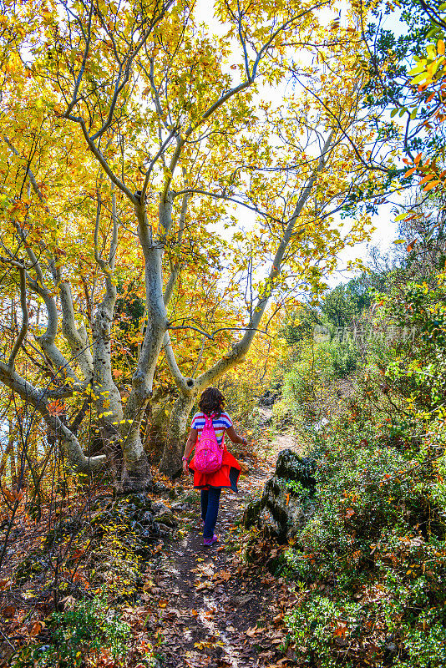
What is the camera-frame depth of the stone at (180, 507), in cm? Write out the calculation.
Edges: (170, 506), (190, 506)
Physical span across the line of sight ≈ 33.3 cm
Apparent span = 190 − 170 = 20 px
Focal length ≈ 360 px
Depth = focal length × physical span ÷ apparent span = 360 × 33.3 ÷ 20 = 599.4 cm
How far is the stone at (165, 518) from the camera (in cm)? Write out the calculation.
Edges: (154, 515), (178, 523)
Physical span across the line of sight ≈ 36.7 cm
Apparent span = √((178 − 154)² + (523 − 515)²) = 25 px
Depth = focal length × physical span ÷ apparent span = 360 × 36.7 ÷ 25 = 528.5 cm
